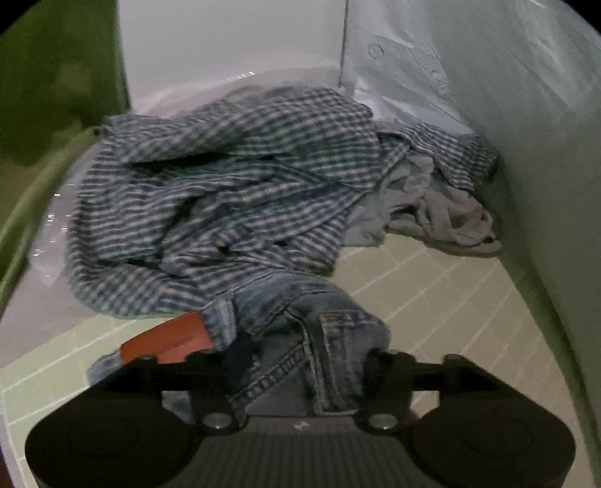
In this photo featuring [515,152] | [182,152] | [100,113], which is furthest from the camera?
[100,113]

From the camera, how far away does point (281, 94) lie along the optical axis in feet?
1.19

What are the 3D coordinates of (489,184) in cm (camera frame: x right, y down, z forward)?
(28.1, -13.1, 33.8)

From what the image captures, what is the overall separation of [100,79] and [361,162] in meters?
0.41

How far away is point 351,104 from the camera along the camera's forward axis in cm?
25.8

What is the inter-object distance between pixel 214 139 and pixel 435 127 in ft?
1.00

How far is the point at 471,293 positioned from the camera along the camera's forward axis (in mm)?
285

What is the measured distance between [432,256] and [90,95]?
544 millimetres

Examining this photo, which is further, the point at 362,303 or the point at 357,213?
the point at 357,213

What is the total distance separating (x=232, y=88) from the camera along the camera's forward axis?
1.152 ft

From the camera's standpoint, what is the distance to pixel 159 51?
0.27m

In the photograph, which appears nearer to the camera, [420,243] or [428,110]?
[420,243]

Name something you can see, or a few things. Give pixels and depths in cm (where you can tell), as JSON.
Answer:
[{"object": "denim", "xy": [312, 338]}, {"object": "checked shirt", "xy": [225, 195], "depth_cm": 24.5}]

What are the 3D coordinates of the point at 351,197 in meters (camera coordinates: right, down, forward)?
(0.052, -0.077, 0.284)

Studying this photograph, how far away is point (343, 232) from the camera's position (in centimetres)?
29.4

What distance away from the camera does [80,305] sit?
8.56 inches

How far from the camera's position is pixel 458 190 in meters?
0.33

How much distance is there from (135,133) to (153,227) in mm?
139
